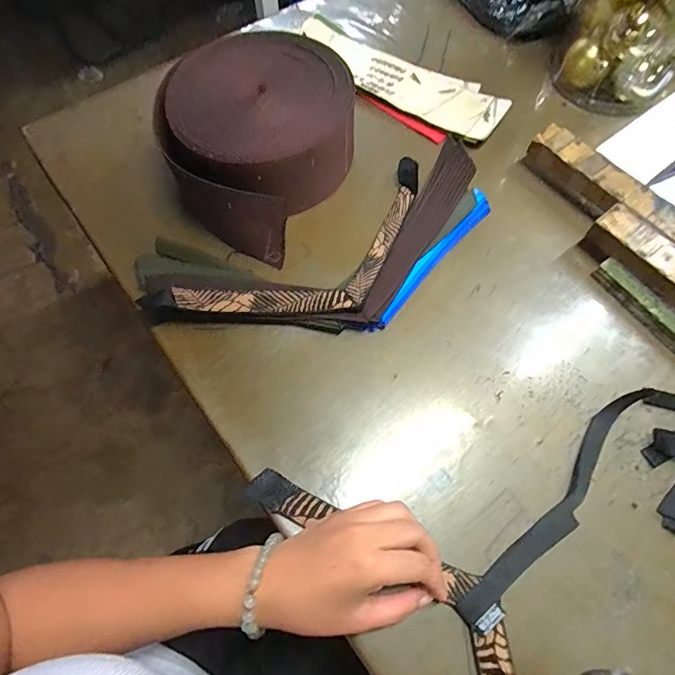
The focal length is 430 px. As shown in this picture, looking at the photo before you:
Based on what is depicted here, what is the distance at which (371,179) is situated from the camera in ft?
1.601

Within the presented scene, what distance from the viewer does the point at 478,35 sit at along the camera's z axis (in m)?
0.618

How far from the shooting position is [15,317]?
51.31 inches

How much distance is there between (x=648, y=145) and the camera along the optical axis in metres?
0.497

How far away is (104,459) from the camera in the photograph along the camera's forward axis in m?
1.083

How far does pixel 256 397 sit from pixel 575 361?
0.970 feet

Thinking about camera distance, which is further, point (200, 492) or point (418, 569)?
point (200, 492)

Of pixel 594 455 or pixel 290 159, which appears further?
pixel 290 159

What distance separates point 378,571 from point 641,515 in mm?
229

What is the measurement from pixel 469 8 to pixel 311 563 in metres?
0.725

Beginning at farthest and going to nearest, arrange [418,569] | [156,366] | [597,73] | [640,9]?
[156,366]
[597,73]
[640,9]
[418,569]

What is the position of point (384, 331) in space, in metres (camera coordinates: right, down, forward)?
(0.045, -0.006, 0.418)

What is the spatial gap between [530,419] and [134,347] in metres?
1.122

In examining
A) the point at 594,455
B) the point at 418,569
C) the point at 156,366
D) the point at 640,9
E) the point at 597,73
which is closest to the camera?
the point at 418,569

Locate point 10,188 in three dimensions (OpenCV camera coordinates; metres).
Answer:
(-1.162, -0.530, 1.542)

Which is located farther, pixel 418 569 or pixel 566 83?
pixel 566 83

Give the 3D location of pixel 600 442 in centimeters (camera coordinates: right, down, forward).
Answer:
(22.6, 9.0, 37.3)

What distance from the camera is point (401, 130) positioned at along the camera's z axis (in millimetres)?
518

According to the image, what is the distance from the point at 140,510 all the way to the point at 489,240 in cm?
98.0

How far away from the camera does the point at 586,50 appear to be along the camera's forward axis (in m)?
0.517

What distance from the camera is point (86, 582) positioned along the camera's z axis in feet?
1.021

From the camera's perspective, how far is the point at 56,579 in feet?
1.022

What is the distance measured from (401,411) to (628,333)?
234 millimetres
